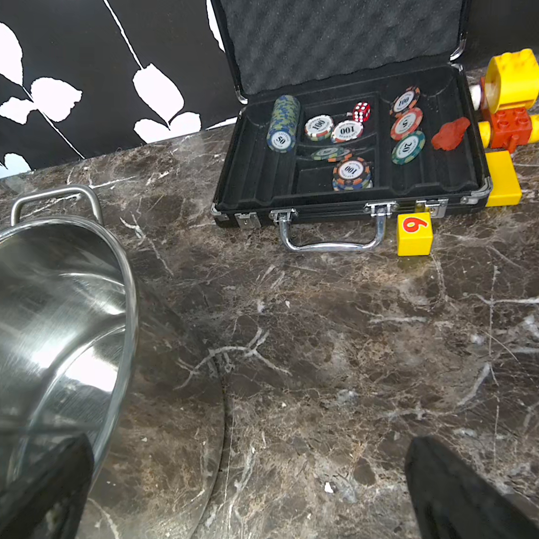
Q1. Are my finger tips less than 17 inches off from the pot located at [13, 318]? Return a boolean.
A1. true

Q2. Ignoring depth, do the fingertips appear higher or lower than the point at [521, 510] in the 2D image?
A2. higher

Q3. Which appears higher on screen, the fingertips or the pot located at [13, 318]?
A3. the pot located at [13, 318]

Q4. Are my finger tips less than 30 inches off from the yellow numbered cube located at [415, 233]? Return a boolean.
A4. true

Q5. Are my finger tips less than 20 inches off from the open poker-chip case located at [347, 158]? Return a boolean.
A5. true

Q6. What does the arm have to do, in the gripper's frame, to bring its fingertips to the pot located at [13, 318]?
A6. 8.8 inches to the left, 3.6 inches down, 7.5 inches forward

